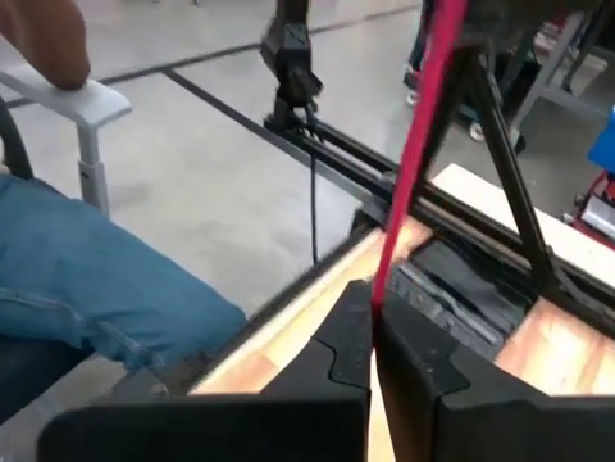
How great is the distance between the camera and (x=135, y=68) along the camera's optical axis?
2241 millimetres

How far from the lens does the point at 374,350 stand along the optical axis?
3.52 inches

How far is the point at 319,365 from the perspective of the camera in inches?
2.55

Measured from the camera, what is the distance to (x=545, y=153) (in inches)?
87.38

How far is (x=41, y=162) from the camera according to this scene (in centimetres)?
162.8

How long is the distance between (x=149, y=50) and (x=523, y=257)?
2440 millimetres

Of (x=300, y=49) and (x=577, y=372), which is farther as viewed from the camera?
(x=300, y=49)

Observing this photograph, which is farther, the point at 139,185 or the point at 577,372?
the point at 139,185

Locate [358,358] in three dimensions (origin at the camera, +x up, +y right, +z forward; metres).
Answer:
(-0.021, 0.008, 0.067)

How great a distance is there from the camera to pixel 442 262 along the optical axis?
1.751 feet

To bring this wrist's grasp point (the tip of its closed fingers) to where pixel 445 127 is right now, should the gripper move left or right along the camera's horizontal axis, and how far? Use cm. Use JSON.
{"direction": "right", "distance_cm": 15.2}

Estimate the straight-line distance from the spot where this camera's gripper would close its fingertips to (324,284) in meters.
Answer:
0.381

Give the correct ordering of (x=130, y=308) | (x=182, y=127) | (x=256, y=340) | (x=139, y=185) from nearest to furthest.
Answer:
(x=256, y=340)
(x=130, y=308)
(x=139, y=185)
(x=182, y=127)

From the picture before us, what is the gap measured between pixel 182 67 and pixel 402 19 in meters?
2.058

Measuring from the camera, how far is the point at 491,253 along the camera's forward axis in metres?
0.539

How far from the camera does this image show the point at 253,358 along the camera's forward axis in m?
0.409

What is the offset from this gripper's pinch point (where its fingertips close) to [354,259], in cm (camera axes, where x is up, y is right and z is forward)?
(-1.7, 4.2, 41.1)

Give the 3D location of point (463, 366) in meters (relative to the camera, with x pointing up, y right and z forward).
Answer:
(-0.021, 0.025, 0.064)

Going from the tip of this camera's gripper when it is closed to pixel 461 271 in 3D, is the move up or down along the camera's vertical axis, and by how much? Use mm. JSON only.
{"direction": "down", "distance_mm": 33}

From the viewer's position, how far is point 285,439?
3.6 cm

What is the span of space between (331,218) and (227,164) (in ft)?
1.701

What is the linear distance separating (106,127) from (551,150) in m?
2.277

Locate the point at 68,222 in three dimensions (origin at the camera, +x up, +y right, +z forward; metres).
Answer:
(0.012, -0.355, 0.638)

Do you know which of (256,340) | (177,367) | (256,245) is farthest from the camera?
(256,245)

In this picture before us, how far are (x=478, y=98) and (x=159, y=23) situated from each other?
2732 millimetres

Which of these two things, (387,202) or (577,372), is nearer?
(577,372)

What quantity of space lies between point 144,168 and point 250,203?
455 mm
